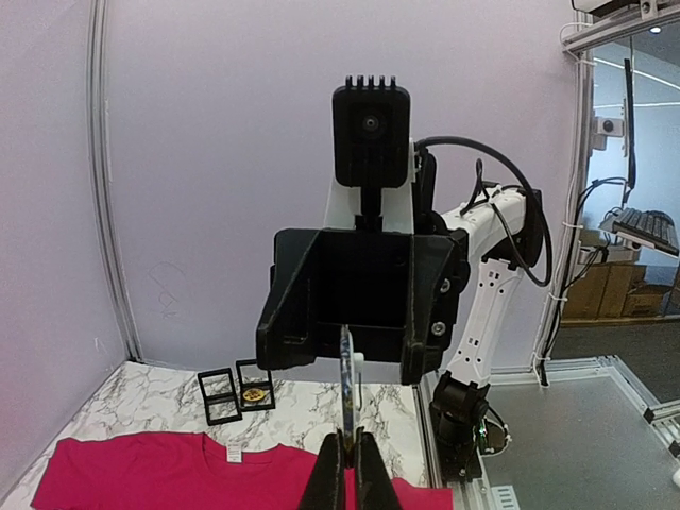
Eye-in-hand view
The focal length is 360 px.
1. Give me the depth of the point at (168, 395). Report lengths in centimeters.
66.8
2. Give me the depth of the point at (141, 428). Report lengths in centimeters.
56.6
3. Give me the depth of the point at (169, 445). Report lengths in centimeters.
52.9
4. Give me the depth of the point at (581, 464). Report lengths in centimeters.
47.1
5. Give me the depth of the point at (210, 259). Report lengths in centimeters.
73.5
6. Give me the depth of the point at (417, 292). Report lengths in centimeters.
13.9
